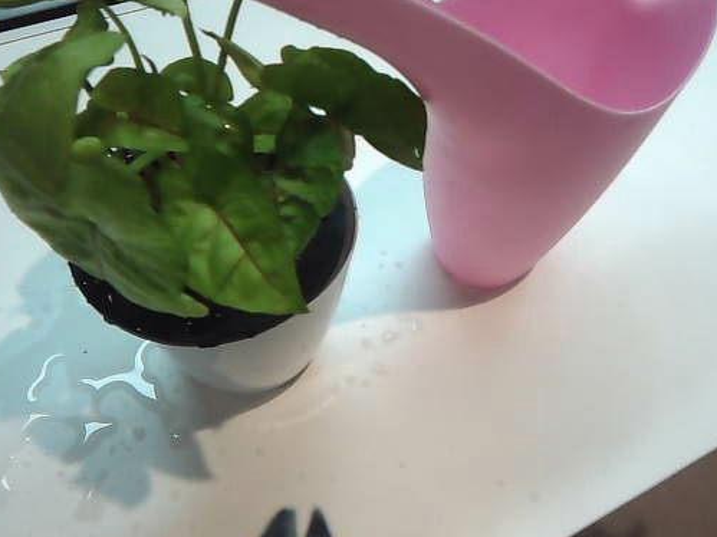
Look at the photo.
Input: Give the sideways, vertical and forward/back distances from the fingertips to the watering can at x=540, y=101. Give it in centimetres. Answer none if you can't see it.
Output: right by 7.8 cm, up by 1.3 cm and forward by 19.9 cm
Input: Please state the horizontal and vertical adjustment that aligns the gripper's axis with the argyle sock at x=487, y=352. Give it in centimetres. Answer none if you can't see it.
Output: none
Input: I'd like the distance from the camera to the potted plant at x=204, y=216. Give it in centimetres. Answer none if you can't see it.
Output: 22.0 cm
